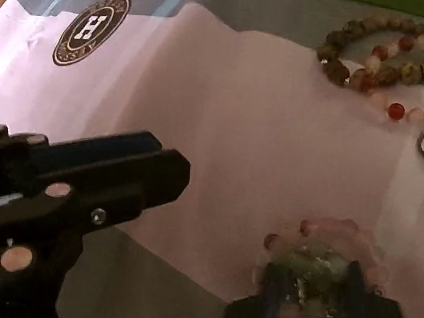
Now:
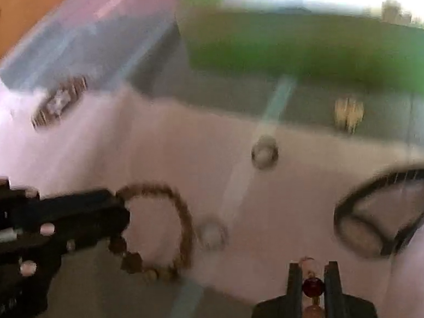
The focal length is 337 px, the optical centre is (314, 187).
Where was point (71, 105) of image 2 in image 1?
[109, 29]
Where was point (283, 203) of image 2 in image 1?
out of view
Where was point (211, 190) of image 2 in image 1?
[355, 200]
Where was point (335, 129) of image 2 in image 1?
out of view
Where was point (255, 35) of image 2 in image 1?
out of view
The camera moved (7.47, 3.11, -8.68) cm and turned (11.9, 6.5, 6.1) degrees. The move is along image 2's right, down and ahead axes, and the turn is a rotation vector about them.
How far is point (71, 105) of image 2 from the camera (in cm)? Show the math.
Match in image 1: (109, 29)
Lens distortion: too large to triangulate
Depth: about 29.4 cm
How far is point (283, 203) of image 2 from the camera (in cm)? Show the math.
Match in image 1: out of view, so can't triangulate
Depth: about 21.5 cm
